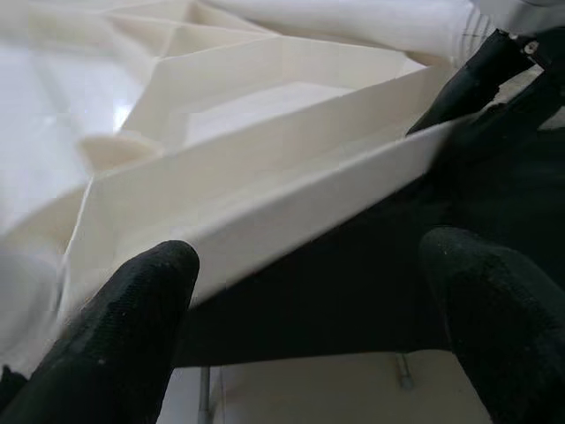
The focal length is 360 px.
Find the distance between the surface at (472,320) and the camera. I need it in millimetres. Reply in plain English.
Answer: The range from the camera to the surface at (472,320) is 76 millimeters.
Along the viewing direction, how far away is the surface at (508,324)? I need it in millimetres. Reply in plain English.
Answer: The camera is separated from the surface at (508,324) by 66 millimeters.
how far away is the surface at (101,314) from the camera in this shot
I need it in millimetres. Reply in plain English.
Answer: Relative to the camera, the surface at (101,314) sits at a depth of 65 millimeters.
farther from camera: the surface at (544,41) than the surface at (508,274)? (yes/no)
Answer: yes
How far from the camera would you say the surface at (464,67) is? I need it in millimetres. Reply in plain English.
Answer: The estimated depth of the surface at (464,67) from the camera is 212 millimeters.
